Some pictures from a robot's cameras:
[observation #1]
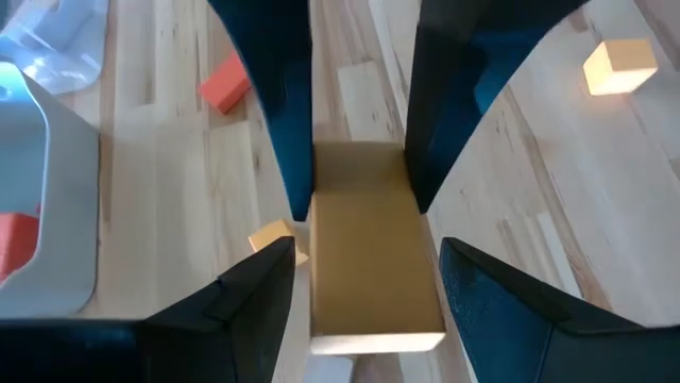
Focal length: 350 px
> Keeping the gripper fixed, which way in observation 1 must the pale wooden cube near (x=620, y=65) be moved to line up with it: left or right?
left
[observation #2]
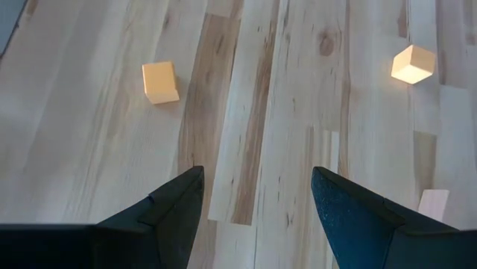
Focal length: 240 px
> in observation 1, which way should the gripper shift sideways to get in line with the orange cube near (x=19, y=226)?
left
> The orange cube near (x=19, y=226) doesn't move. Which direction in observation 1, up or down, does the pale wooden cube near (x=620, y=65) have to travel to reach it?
down
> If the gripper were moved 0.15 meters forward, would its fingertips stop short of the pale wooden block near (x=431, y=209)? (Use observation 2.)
no
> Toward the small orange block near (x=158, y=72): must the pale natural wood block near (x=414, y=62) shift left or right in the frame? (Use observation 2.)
left
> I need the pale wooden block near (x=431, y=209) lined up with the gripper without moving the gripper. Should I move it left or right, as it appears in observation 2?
left
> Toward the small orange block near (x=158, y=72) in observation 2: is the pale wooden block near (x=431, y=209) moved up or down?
up
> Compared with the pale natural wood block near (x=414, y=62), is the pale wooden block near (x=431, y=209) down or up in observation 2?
down
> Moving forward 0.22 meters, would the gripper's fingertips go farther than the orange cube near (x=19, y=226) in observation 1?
yes
